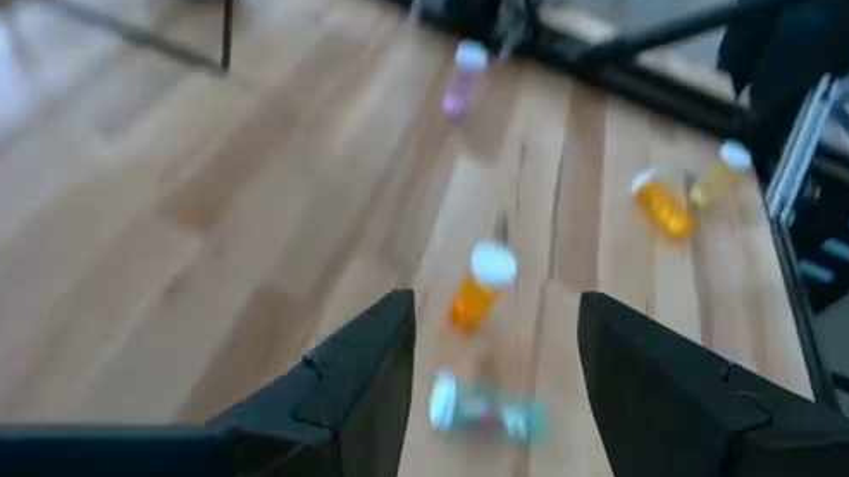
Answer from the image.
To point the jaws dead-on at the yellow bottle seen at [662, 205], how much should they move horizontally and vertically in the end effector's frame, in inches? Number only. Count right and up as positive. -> 6.7, -4.0
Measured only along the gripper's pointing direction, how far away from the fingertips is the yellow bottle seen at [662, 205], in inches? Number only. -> 14.8
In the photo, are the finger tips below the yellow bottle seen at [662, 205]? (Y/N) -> Y
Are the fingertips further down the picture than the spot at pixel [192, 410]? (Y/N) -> N
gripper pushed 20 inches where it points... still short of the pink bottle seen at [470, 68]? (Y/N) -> N
